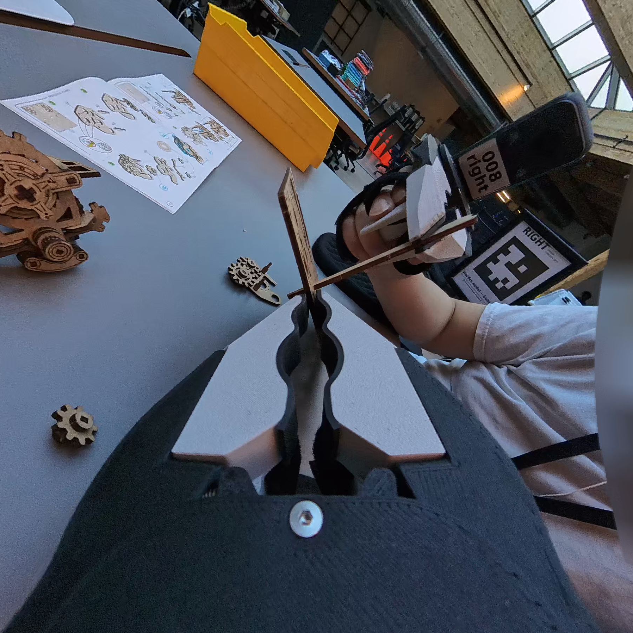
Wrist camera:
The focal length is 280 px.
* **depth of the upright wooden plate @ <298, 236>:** 133mm
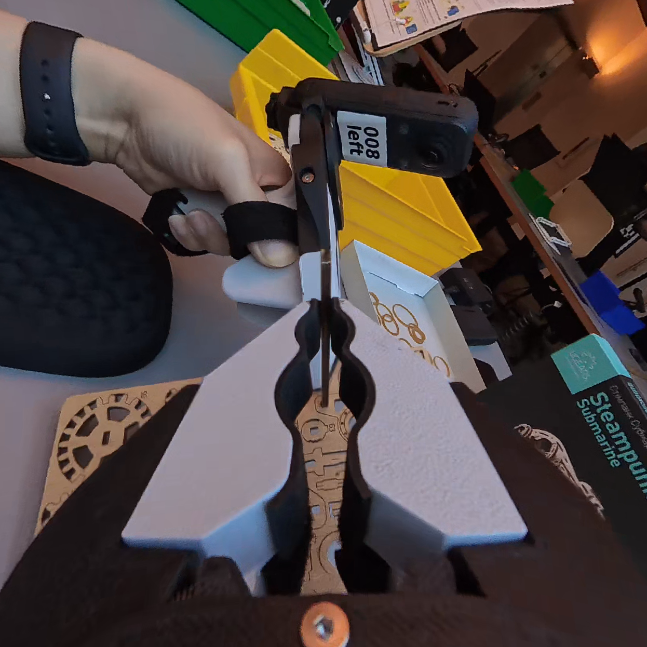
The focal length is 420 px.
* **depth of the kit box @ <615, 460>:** 323mm
